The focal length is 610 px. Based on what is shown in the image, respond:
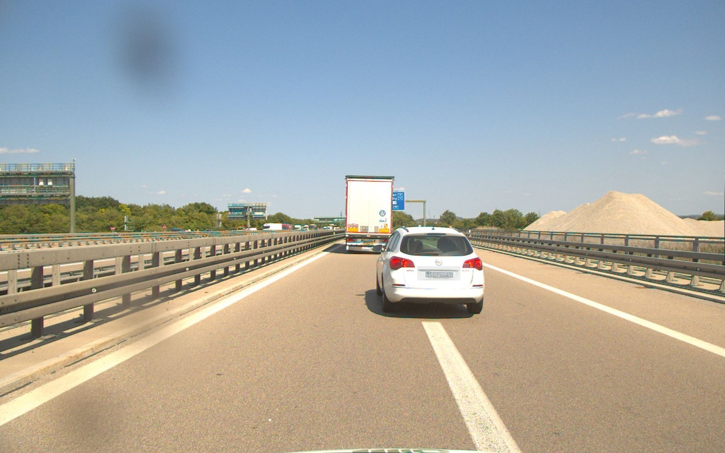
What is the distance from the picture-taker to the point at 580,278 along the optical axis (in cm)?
1833

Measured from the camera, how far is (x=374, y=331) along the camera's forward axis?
878 cm

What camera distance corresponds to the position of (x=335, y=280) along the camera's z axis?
55.8ft

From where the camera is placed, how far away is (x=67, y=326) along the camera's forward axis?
8.59 metres

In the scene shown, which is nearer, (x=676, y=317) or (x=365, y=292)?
(x=676, y=317)

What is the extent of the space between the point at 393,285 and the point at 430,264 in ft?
2.26

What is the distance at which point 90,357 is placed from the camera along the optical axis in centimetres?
690

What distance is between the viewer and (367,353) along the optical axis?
7.42m

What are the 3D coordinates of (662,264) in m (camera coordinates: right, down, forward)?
(8.06, 1.09, 16.74)

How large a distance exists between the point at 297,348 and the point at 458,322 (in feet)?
10.4

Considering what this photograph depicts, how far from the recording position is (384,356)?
7184 mm

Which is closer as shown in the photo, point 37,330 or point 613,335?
point 37,330

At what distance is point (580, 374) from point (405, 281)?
11.4 ft

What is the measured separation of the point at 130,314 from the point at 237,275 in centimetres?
763

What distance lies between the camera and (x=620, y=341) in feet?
27.4

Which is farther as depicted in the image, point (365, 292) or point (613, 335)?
point (365, 292)

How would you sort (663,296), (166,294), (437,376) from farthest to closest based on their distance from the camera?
(663,296) > (166,294) > (437,376)

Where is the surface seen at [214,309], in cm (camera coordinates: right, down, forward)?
(-277, 148, 1096)

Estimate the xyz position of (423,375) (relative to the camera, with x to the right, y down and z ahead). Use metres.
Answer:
(0.57, 1.50, 6.26)

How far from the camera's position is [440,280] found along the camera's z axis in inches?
370

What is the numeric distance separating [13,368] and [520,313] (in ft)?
23.6

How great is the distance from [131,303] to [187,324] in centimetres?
167

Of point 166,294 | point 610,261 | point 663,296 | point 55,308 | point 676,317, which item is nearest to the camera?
point 55,308
